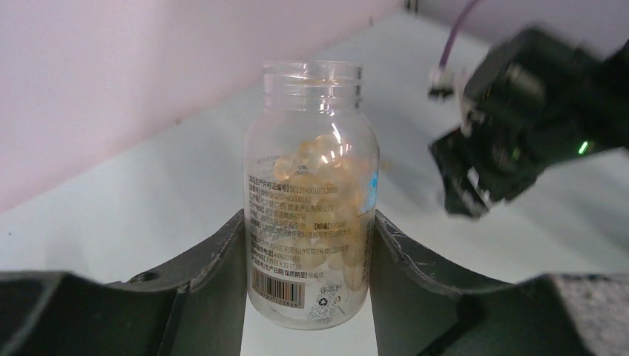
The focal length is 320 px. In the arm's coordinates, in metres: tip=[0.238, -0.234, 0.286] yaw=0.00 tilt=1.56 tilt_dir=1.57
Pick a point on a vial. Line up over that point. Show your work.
Vial: at (311, 151)
Going straight down, the gripper lands at: (313, 219)
Offset right in the picture ~ 0.007 m
Offset up in the picture ~ -0.012 m (measured in the arm's xy plane; from this camera angle, the point appears above the landing spot)
Picture right, in the arm's axes = (cos(yaw), sin(yaw)) = (cos(0.00), sin(0.00)) = (1.000, 0.000)
Picture up, in the arm's axes = (-sin(yaw), cos(yaw)) = (0.000, 1.000)
Move = offset right * picture right + offset up * picture up = 0.007 * (1.000, 0.000) + (-0.012) * (0.000, 1.000) = (0.007, -0.012) m
New position = tip + move = (0.238, -0.234) + (0.007, -0.012) = (0.245, -0.246) m
Length of the move = sqrt(0.007**2 + (-0.012)**2) = 0.014 m
Lined up to begin with (within 0.02 m)? 0.014 < 0.02, so yes
